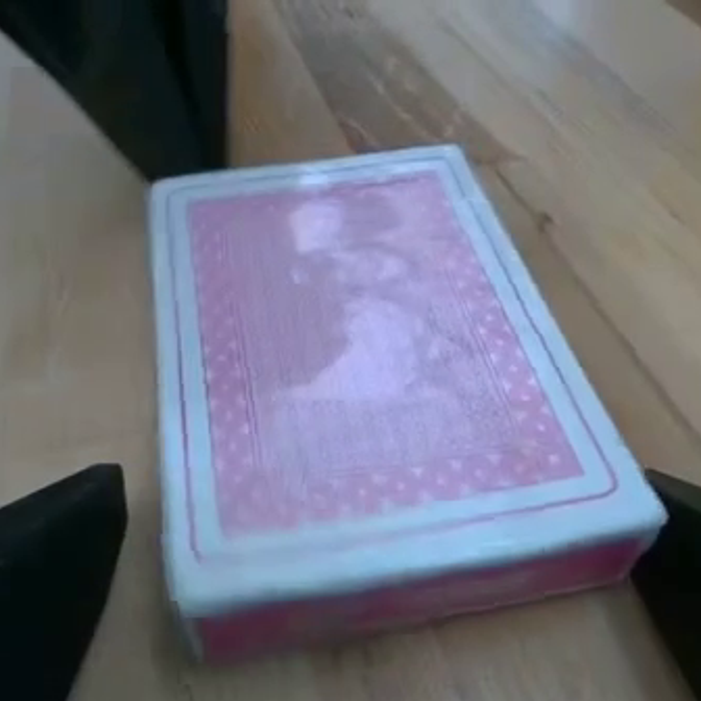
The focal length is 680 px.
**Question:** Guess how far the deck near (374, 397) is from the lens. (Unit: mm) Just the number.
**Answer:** 100

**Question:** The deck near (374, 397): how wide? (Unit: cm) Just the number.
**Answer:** 6.3

